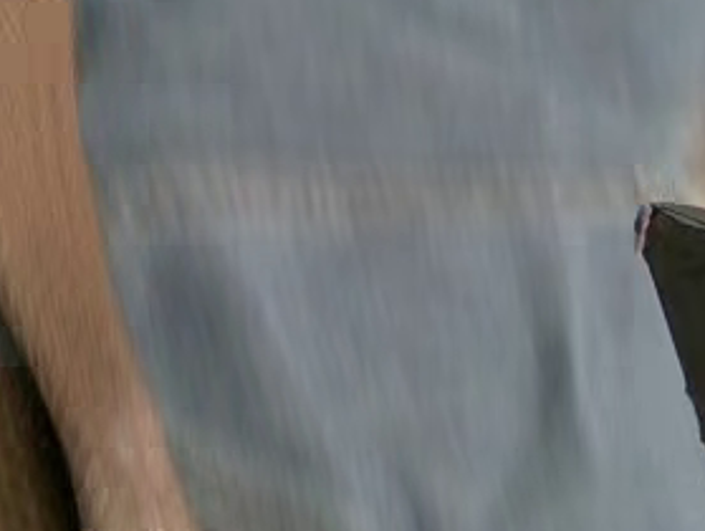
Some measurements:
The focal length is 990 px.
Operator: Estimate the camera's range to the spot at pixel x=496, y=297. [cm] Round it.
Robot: 26 centimetres from the camera.
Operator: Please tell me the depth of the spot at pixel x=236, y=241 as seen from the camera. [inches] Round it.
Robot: 8 inches, roughly.
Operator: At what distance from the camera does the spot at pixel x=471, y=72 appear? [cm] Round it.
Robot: About 28 centimetres from the camera.
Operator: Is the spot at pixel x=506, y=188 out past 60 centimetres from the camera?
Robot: No.
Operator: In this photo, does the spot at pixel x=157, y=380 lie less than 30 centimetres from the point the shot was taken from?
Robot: Yes.
